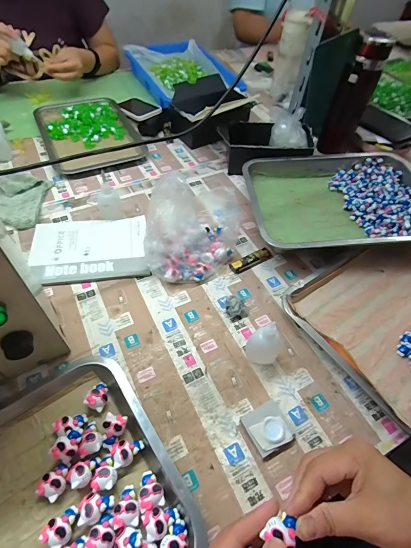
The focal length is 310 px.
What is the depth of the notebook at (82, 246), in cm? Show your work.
Endpoints: (28, 257), (144, 248)
Real size: about 20.7 cm
Apparent size = sqrt((144 - 28)^2 + (257 - 248)^2) = 116 px
Distance from the camera = focal length * real size / apparent size = 310 * 20.7 / 116 = 55.3 cm
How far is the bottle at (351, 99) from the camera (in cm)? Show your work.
Endpoints: (375, 29), (337, 153)
Real size: about 26.2 cm
Apparent size = sqrt((375 - 337)^2 + (153 - 29)^2) = 130 px
Distance from the camera = focal length * real size / apparent size = 310 * 26.2 / 130 = 62.5 cm
